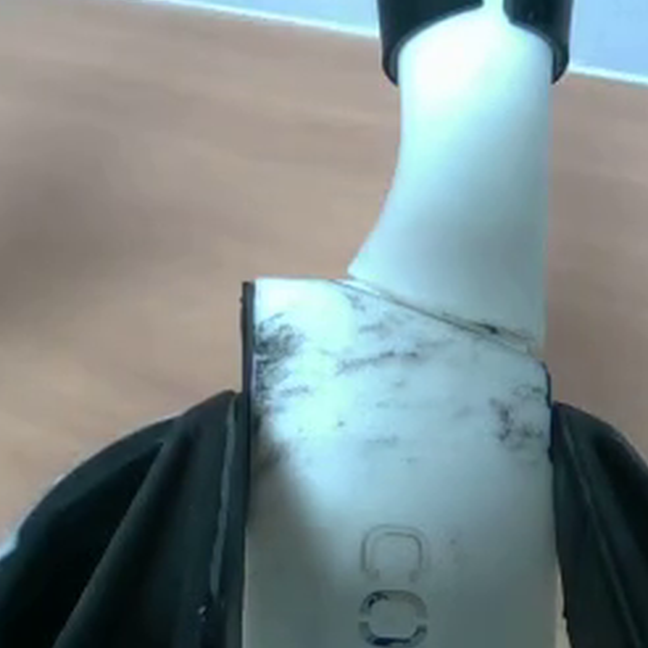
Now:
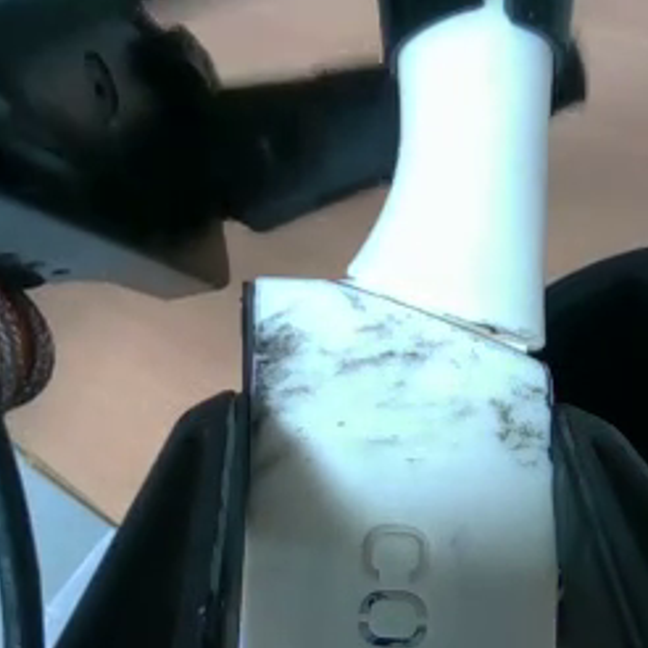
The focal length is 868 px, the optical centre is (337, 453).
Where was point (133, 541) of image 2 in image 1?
on the gripper
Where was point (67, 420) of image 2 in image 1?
out of view
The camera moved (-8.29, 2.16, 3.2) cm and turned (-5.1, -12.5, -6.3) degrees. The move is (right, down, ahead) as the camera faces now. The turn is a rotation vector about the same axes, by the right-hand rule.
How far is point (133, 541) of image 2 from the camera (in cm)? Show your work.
Match in image 1: it moves with the camera, so can't triangulate
Depth by eye ~ 10.0 cm
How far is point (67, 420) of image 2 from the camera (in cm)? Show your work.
Match in image 1: out of view, so can't triangulate
Depth by eye ~ 55.8 cm
